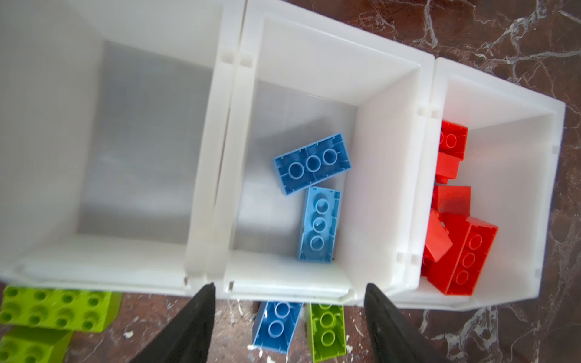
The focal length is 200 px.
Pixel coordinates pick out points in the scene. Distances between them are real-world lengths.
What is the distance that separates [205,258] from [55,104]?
0.445 feet

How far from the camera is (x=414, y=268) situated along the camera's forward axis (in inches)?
5.16

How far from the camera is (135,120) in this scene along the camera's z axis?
0.547 ft

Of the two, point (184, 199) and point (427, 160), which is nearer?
point (427, 160)

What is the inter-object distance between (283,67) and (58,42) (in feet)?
0.46

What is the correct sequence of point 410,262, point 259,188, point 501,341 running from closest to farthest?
point 410,262 < point 259,188 < point 501,341

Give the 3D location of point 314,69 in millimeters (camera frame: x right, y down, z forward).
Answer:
(19, -77, 150)

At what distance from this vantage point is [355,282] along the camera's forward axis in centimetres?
16.3

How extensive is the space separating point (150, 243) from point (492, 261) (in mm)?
292

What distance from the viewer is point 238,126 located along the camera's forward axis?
0.11 meters

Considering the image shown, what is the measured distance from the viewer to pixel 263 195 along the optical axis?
0.19 m

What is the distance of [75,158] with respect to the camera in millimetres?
150

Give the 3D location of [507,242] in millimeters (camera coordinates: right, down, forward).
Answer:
(181, 48, 169)

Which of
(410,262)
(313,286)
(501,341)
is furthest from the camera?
(501,341)

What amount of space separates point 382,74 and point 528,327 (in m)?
0.36

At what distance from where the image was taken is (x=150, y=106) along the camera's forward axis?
168 mm

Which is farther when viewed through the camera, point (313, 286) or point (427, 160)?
point (313, 286)

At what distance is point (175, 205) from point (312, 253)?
12.8cm

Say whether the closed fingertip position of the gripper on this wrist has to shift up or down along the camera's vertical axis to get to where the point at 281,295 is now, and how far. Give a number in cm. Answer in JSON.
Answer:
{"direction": "down", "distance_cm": 3.1}

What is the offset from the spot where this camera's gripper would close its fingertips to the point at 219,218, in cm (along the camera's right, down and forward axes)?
(-3.6, -3.2, 1.3)

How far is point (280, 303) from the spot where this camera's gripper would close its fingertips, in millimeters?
93

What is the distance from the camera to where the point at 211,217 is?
0.11 m

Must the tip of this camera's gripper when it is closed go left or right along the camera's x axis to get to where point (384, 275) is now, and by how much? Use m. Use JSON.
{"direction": "right", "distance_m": 0.063}

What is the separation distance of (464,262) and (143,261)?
0.843 feet

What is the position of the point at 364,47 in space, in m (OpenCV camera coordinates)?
(0.045, -0.074, 0.121)

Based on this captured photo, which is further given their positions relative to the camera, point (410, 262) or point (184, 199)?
point (184, 199)

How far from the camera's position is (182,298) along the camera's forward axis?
180 millimetres
